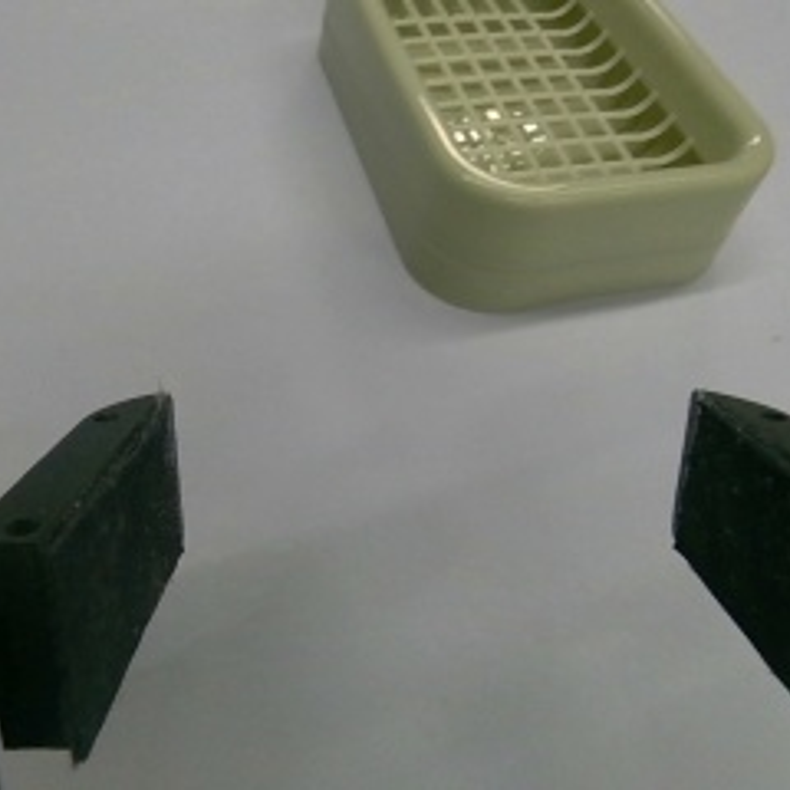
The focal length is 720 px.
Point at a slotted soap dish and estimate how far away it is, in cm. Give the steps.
Pixel: (561, 139)
Edges: (360, 154), (771, 154)
Apparent size = 771 - 360 = 411 px
Actual size ~ 9.8 cm
Distance from the camera = focal length * actual size / apparent size = 720 * 9.8 / 411 = 17.2 cm
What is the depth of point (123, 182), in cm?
18.3
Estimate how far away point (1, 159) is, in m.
0.183
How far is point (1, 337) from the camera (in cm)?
15.3
